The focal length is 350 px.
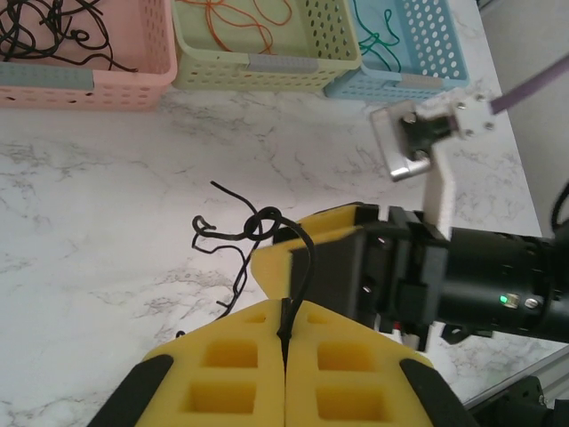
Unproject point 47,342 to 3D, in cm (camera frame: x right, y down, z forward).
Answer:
(-19.3, 10.6, 28.2)

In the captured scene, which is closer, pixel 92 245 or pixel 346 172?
pixel 92 245

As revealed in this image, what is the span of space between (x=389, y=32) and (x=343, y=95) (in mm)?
187

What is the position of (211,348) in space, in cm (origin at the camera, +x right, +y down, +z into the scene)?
(-1.5, 2.8, 7.1)

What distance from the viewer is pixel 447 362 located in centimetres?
47.5

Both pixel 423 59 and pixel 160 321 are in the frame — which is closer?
pixel 160 321

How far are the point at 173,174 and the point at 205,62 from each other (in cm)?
11.5

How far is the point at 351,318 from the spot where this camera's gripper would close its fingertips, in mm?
82

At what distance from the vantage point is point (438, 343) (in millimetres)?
475

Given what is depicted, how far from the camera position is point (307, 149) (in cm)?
44.2

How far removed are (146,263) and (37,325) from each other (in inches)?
3.77

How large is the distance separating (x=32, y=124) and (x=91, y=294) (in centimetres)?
16.1

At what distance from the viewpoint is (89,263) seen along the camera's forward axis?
12.07 inches

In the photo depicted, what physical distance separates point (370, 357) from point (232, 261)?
308 millimetres

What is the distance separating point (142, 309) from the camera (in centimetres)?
31.9

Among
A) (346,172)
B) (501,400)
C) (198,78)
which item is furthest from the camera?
(501,400)

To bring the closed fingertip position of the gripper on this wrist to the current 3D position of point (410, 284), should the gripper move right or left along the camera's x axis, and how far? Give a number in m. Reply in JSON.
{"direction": "right", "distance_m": 0.059}

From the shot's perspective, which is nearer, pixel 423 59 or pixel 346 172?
pixel 346 172

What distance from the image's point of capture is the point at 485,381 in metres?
0.502

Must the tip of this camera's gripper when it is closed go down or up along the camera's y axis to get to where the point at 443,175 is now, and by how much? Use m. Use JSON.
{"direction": "up", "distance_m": 0.049}

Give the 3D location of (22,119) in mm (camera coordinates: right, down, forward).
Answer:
(-232, -83, 306)

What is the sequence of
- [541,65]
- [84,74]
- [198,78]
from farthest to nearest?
[541,65] → [198,78] → [84,74]

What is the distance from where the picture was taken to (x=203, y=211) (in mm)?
364

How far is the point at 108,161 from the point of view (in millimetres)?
331

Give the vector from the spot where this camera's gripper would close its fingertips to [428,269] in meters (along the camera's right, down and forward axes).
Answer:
(0.067, -0.004, 0.066)

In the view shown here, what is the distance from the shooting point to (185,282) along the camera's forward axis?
34.1cm

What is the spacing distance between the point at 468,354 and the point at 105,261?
496 millimetres
